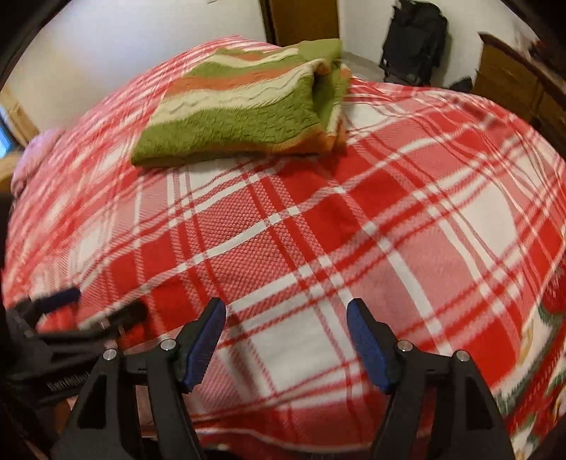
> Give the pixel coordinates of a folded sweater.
(244,105)
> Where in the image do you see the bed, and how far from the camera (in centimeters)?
(318,230), 15.2 centimeters
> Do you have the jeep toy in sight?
Nope.
